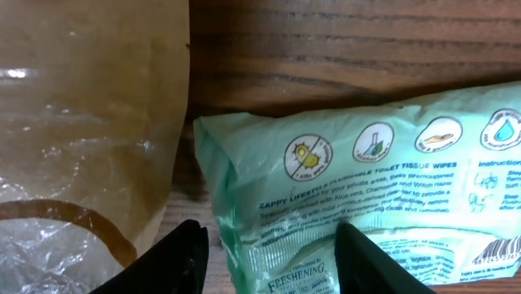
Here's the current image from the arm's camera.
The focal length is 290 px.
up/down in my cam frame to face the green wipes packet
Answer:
Shift up, then it points at the green wipes packet.
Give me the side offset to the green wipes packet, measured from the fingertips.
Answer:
My estimate is 4.7 centimetres right.
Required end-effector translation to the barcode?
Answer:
The move is 8.3 centimetres right, 0.8 centimetres down and 0.2 centimetres forward.
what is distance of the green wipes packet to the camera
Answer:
About 8.4 centimetres from the camera.
